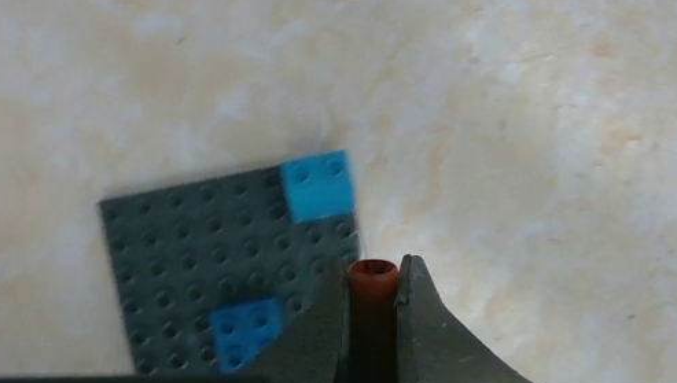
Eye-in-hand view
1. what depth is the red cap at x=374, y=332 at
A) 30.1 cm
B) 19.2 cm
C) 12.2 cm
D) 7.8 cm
C
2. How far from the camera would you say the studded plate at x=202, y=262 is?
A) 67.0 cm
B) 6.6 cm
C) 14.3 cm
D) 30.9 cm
D
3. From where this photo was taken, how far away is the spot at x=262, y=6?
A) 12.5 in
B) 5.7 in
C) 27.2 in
A
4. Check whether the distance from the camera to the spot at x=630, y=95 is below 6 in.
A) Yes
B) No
B
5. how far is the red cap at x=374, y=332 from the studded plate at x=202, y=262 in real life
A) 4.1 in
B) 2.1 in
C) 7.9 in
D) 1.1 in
C
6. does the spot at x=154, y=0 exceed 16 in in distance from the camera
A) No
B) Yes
A
